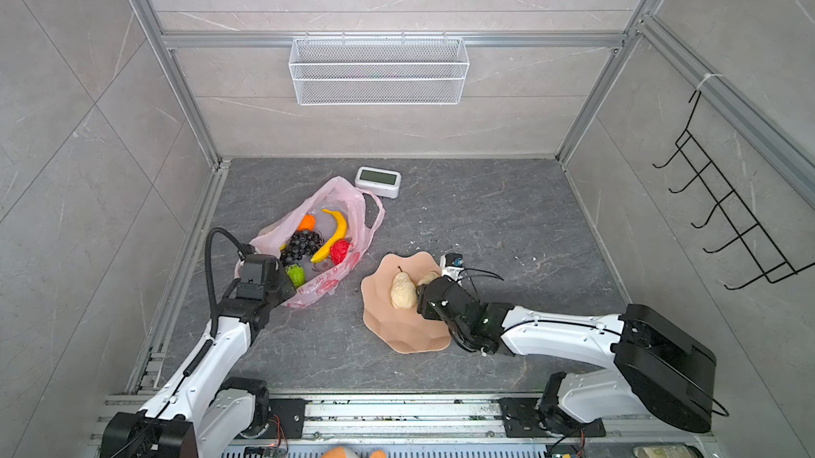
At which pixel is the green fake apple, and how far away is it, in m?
(297, 274), 0.895 m
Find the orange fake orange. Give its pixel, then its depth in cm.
(308, 223), 100.6 cm
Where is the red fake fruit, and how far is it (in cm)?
(337, 249), 93.3 cm
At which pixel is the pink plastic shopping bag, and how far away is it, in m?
(361, 213), 0.949 m
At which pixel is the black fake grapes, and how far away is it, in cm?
(301, 244), 96.0 cm
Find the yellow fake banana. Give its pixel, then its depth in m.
(337, 236), 1.000 m
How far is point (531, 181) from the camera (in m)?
1.18
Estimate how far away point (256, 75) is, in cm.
103.6
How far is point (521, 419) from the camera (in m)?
0.74
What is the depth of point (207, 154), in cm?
122.6
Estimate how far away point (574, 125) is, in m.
1.16
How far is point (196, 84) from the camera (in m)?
1.06
